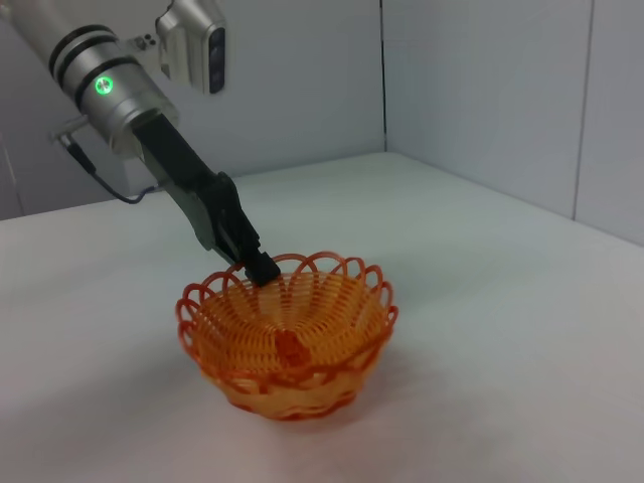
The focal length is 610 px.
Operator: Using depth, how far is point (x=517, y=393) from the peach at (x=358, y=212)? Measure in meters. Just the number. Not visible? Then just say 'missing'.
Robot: missing
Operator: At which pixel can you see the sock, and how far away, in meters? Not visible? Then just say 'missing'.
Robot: missing
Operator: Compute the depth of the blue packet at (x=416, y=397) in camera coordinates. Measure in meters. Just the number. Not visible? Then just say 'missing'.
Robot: missing
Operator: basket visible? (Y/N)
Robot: Y.
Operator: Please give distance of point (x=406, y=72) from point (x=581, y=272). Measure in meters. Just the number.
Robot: 0.448
